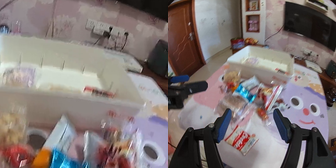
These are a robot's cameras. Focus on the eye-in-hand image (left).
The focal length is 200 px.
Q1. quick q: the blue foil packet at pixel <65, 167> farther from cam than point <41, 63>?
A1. no

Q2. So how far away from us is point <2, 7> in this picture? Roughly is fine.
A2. Its depth is about 1.40 meters.

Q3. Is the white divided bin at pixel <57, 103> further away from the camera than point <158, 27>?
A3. no

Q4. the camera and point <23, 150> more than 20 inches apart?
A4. no

